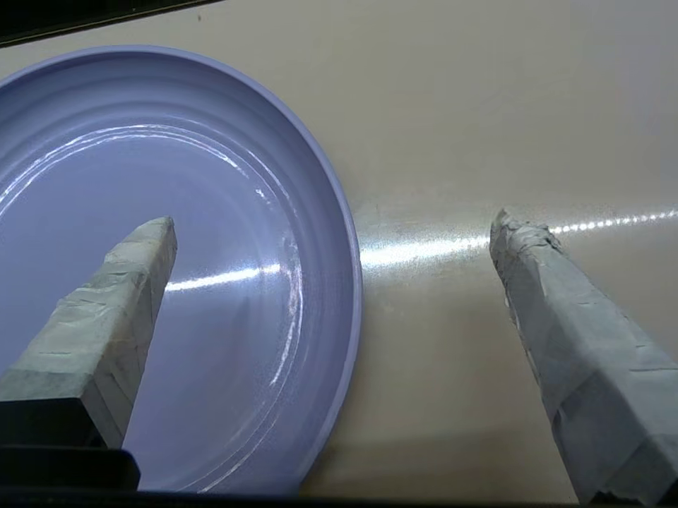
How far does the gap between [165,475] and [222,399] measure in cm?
3.3

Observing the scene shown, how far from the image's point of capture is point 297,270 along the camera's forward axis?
17.5cm

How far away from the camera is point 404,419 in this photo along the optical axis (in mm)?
163

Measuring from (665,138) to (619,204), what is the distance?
3.2cm

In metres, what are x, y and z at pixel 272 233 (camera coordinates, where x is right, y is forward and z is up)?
(-0.026, 0.179, 0.008)

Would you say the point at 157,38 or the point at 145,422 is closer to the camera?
the point at 145,422

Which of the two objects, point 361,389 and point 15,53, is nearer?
point 361,389

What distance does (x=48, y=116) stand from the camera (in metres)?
0.19

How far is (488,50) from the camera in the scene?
0.19m

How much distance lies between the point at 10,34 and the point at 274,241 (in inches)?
6.66

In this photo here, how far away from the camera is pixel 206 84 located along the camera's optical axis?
0.18m

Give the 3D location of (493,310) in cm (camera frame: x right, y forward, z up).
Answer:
(5.5, 17.0, -2.1)

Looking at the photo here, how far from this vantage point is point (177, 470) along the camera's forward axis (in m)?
0.16

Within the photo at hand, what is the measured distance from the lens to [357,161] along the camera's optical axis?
185mm

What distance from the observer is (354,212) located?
0.592 ft

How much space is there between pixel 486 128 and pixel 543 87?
0.03 meters

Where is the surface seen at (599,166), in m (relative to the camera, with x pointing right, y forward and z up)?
(0.097, 0.180, 0.033)

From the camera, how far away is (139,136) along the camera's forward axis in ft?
0.62

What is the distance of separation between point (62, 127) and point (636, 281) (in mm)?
235
